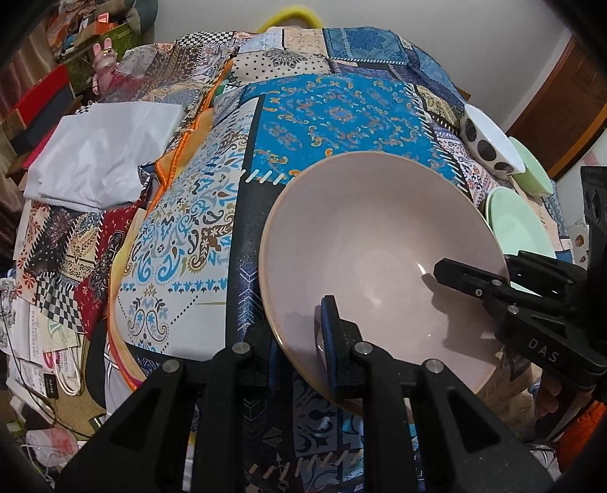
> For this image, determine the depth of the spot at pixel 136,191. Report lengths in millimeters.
327
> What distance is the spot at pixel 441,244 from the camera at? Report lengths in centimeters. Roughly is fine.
15
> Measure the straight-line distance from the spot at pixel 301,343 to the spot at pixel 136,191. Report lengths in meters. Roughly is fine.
0.40
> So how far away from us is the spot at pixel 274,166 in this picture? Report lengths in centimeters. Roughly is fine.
18
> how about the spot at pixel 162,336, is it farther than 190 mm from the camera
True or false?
false
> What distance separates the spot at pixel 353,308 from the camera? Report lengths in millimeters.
140
